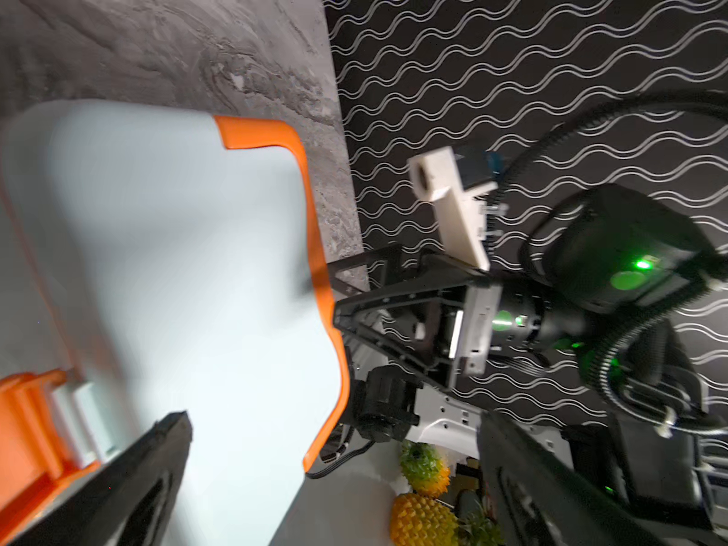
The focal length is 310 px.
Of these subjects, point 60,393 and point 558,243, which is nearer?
point 60,393

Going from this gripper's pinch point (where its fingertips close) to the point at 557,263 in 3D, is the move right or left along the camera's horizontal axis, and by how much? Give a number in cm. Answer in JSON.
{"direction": "right", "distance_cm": 13.9}

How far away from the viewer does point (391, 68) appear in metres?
0.60

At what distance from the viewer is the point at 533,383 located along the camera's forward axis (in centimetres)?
69.3

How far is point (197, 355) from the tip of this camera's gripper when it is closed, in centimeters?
7.2

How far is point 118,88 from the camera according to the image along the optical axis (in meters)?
0.23

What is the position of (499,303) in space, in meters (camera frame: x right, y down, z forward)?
(0.088, 0.018, 0.213)

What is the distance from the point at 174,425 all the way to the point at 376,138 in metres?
0.65

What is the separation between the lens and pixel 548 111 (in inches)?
20.96

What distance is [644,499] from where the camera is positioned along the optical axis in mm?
290

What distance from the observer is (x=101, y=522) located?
0.06 meters

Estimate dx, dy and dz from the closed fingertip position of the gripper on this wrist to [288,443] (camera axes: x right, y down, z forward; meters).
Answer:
(-0.037, 0.049, 0.086)

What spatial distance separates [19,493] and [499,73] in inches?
27.30

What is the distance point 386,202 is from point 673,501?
0.55 m

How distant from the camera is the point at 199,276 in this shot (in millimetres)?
129

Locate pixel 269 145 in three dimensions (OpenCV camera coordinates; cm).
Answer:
(-5.5, -6.8, 16.8)

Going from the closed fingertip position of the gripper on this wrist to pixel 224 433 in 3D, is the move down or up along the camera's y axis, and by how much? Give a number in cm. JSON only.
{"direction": "down", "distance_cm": 2.4}

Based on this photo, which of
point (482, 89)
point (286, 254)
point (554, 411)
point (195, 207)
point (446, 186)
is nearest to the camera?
point (195, 207)

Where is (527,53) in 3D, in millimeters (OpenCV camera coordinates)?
(269, -345, 521)

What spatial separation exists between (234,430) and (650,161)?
656mm

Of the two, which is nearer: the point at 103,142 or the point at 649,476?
the point at 103,142

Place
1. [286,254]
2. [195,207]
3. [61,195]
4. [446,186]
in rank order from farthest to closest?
[446,186] > [286,254] > [195,207] > [61,195]

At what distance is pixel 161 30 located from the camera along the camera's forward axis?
10.20 inches

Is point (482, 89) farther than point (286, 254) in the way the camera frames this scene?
Yes

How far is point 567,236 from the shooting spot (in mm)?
215

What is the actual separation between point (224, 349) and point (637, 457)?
331mm

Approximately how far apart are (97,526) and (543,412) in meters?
0.81
